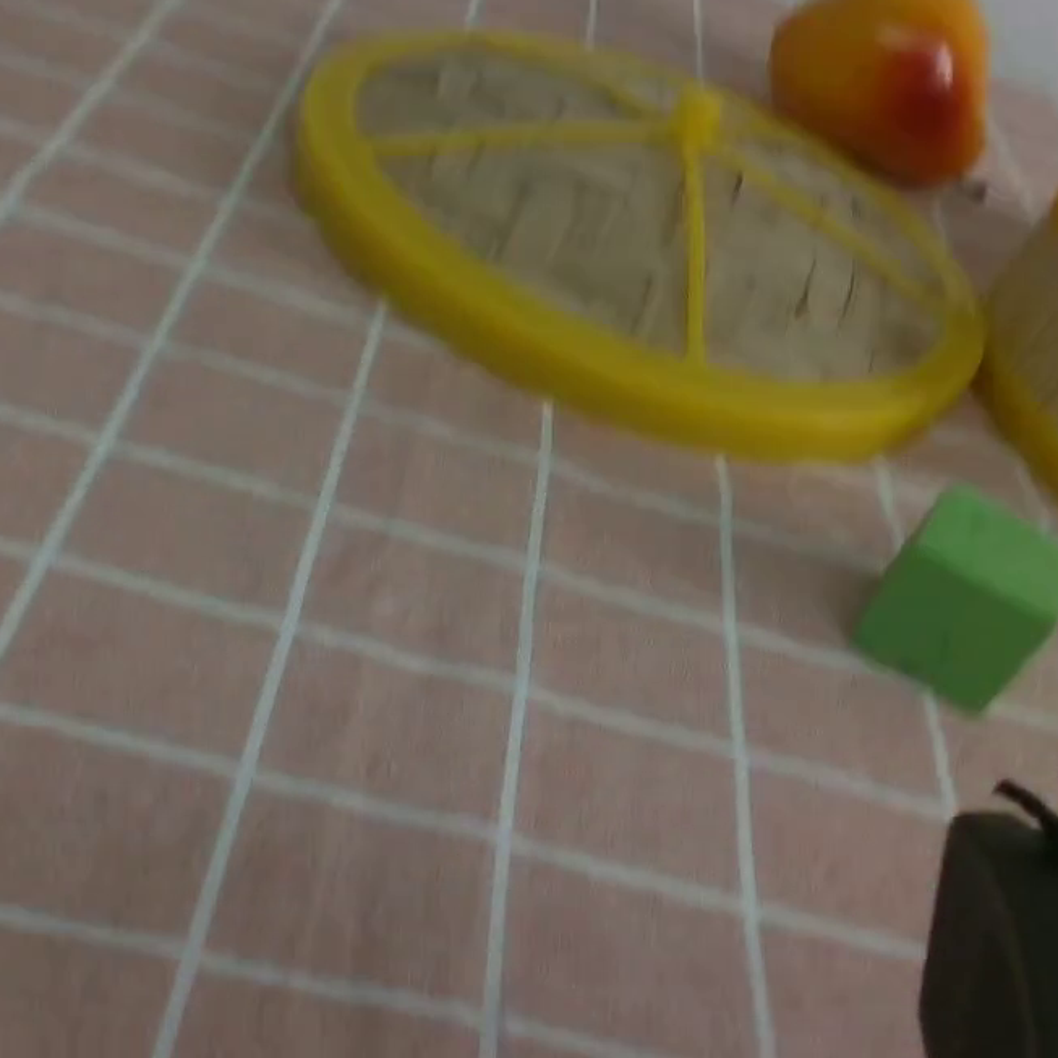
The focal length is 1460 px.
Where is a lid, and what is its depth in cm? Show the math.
Location: (639, 242)
Edge pixels: (299, 103), (968, 383)
Apparent size = √((968 - 299)² + (383 - 103)²) = 725 px
True size ≈ 20.7 cm
Distance from the camera = focal length × true size / apparent size = 1460 × 20.7 / 725 = 41.7 cm
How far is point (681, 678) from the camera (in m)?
0.312
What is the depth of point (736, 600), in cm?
33.8
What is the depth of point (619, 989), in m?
0.247
